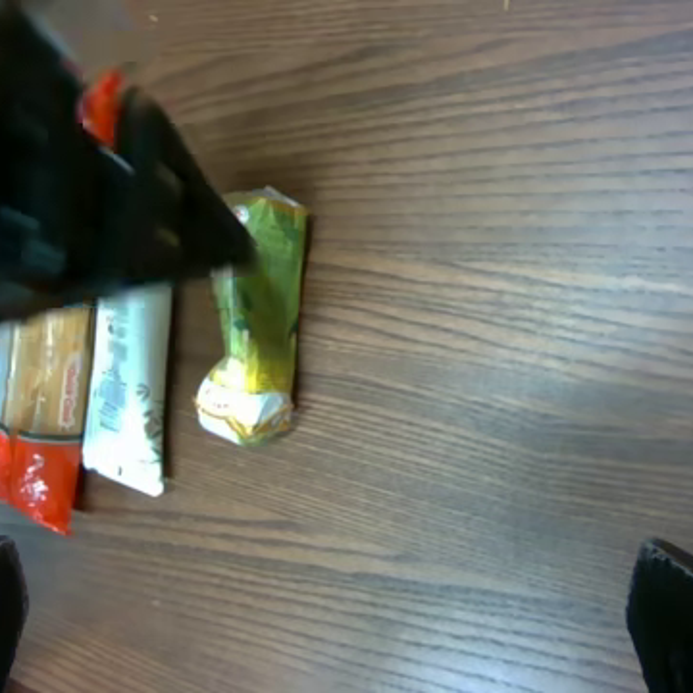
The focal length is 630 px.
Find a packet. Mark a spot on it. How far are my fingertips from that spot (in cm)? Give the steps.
Where the fingertips would meet: pixel (322, 573), depth ≈ 9.5 cm
Packet: pixel (256, 318), depth ≈ 33.6 cm
Ahead = object depth − fingertip depth = 33.6 − 9.5 = 24.1 cm
Right of the fingertips ≈ -3.5 cm
Down from the fingertips ≈ -4.8 cm
Distance = √(ahead² + right² + down²) = √(24.1² + (-3.5)² + (-4.8)²) = 24.8 cm
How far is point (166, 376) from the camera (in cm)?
41.6
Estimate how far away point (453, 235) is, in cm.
33.9
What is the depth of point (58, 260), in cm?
20.0
